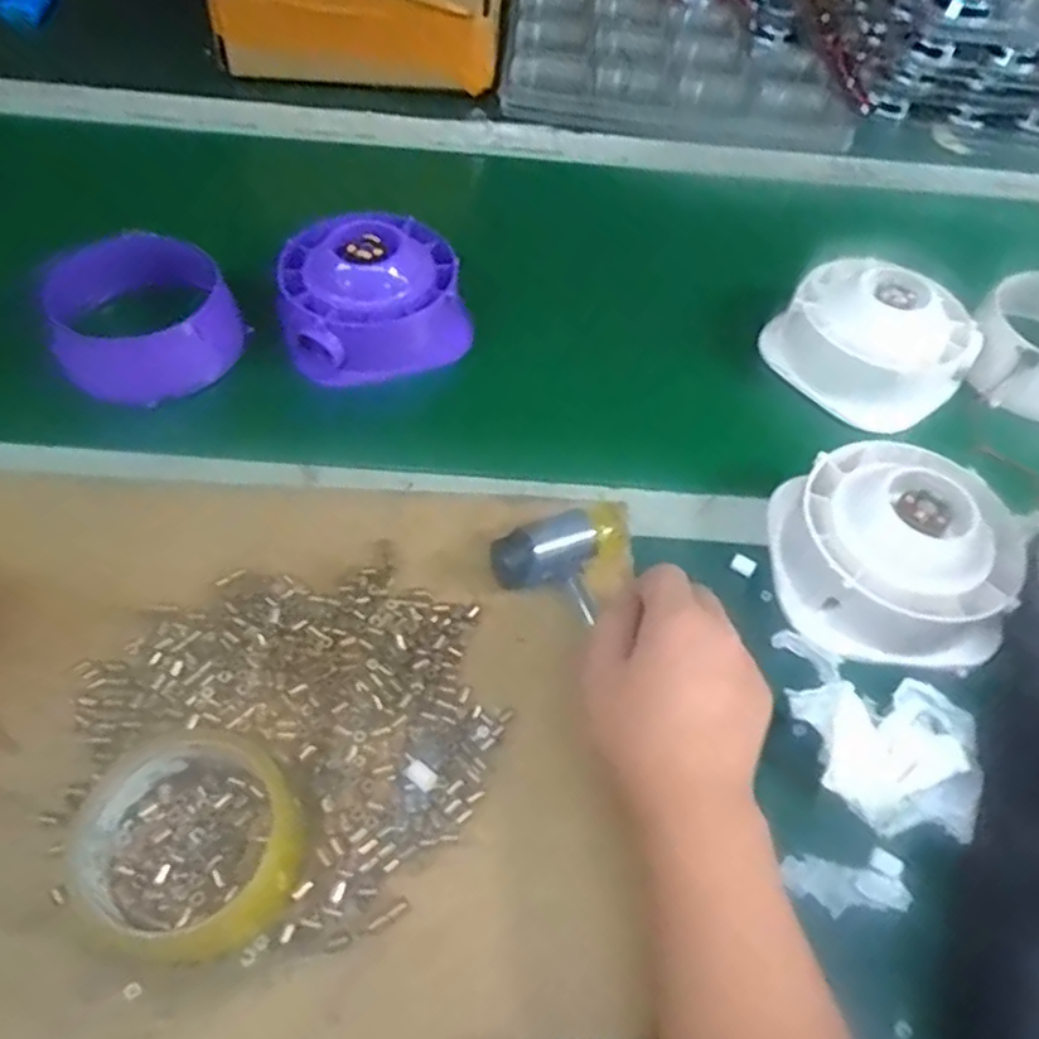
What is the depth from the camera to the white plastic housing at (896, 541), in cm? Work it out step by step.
Edge pixels: (769, 555), (1026, 555)
True size across the line of sight ≈ 15.6 cm
Size in pixels = 1026 - 769 = 257 px
Focal length ≈ 780 px
Distance from the camera = focal length × true size / size in pixels = 780 × 15.6 / 257 = 47.3 cm
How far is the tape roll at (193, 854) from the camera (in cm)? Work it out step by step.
Edge pixels: (65, 847), (307, 847)
True size across the line of sight ≈ 11.0 cm
Size in pixels = 307 - 65 = 242 px
Distance from the camera = focal length × true size / size in pixels = 780 × 11.0 / 242 = 35.5 cm
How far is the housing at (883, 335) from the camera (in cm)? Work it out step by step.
Edge pixels: (798, 283), (950, 398)
True size across the line of sight ≈ 14.5 cm
Size in pixels = √((950 - 798)² + (398 - 283)²) = 191 px
Distance from the camera = focal length × true size / size in pixels = 780 × 14.5 / 191 = 59.2 cm
